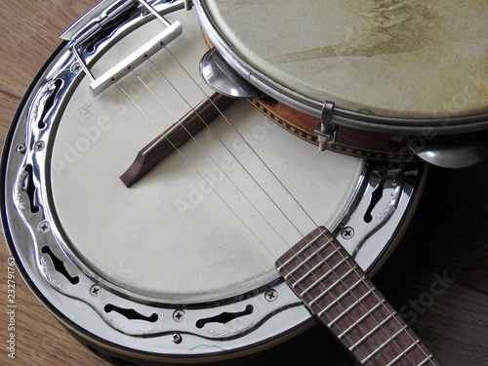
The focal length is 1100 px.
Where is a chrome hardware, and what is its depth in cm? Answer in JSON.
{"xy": [225, 77], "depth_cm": 73.3}
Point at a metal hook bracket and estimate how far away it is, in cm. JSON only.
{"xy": [326, 127], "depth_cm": 70.1}
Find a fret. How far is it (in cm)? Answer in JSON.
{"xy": [325, 276], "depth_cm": 71.7}
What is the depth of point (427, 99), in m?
0.682
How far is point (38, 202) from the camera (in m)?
0.783
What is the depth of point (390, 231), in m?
0.740
